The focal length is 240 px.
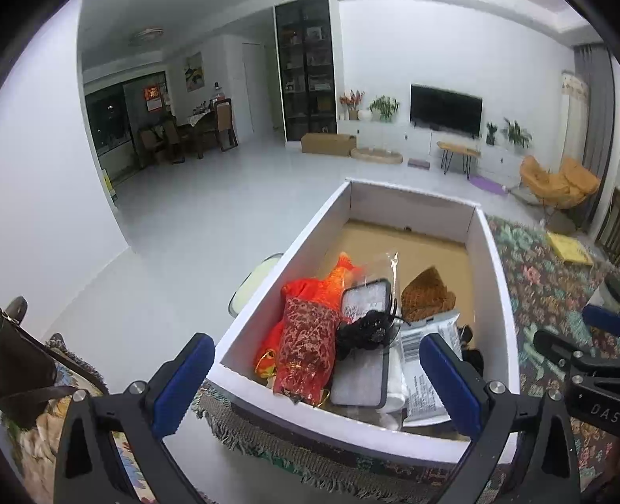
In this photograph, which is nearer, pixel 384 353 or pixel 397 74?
pixel 384 353

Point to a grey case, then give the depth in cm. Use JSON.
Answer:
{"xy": [359, 376], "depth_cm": 27.1}

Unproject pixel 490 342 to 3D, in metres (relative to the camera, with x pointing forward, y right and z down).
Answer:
(0.248, 0.247, 0.120)

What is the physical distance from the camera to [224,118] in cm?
360.5

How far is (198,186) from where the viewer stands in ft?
8.925

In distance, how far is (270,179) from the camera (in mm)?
2518

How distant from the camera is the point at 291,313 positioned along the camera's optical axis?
0.984 feet

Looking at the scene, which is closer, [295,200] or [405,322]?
[405,322]

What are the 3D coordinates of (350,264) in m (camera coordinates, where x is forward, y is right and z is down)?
(0.462, 0.077, 0.024)

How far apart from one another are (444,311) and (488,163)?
287.3 cm

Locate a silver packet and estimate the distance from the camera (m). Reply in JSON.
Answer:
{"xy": [426, 393], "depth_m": 0.226}

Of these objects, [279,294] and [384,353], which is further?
[279,294]

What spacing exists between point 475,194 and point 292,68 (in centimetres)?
291.4

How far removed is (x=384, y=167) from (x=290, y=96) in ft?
6.030

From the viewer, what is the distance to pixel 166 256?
167.6cm

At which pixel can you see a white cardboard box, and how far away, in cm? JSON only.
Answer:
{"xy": [497, 270], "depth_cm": 29.8}

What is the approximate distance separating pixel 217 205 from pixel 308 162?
124.0 cm

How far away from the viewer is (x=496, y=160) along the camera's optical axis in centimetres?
207.2

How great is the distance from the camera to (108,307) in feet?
4.249

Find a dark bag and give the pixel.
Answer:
(24, 361)

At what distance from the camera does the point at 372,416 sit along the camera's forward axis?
23.7cm

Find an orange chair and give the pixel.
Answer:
(556, 183)
